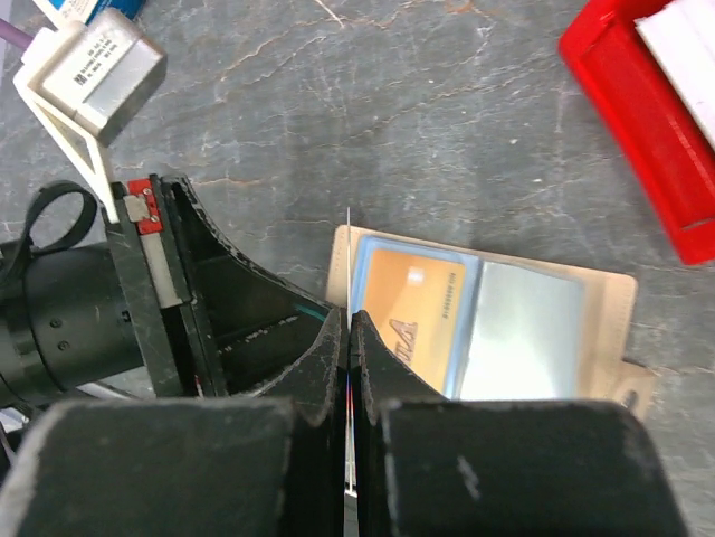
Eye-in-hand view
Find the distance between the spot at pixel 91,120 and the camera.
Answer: Maybe 15.5 centimeters.
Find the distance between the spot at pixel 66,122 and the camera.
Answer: Maybe 15.0 centimeters.
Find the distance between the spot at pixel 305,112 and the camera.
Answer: Maybe 29.7 centimeters.
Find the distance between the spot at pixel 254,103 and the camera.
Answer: Maybe 31.5 centimeters.
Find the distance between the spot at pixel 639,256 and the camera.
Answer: Maybe 21.5 centimeters.
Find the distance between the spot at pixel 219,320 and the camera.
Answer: Maybe 19.6 centimeters.
